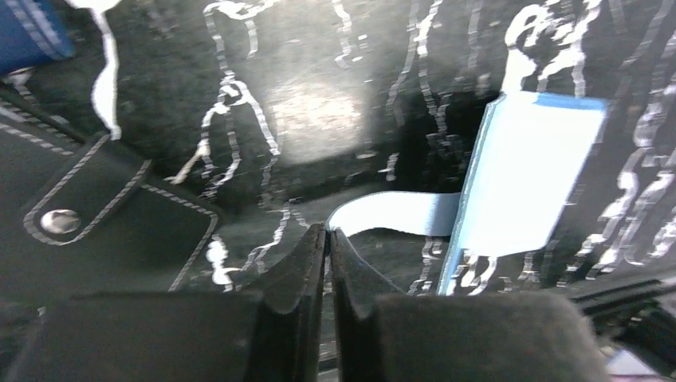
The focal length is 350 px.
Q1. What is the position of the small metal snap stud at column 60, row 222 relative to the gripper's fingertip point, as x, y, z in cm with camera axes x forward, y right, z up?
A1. (-2.9, -9.4, 0.8)

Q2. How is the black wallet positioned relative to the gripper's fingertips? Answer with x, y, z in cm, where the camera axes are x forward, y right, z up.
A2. (-1.7, -8.5, 0.3)

